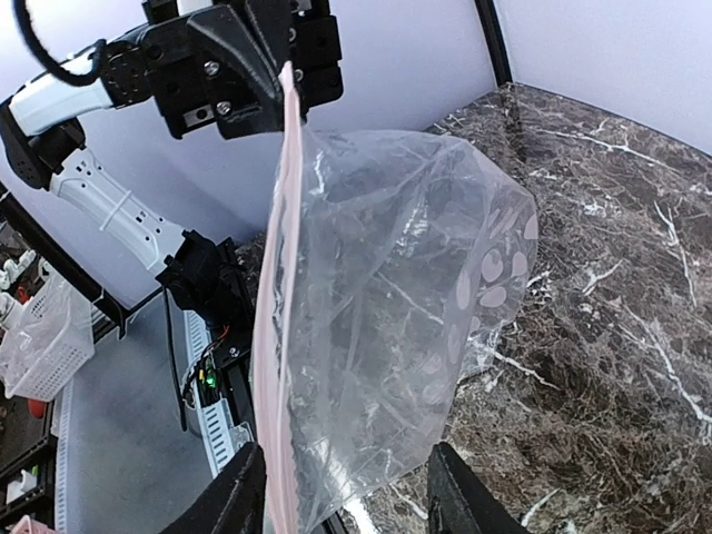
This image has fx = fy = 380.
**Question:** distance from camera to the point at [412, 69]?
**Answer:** 69.9 centimetres

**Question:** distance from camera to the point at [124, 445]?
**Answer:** 47.4 centimetres

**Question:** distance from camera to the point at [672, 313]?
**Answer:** 29.6 centimetres

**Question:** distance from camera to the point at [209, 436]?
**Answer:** 43.4 centimetres

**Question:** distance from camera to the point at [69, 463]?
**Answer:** 49.0 centimetres

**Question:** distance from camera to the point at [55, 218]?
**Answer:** 56.2 centimetres

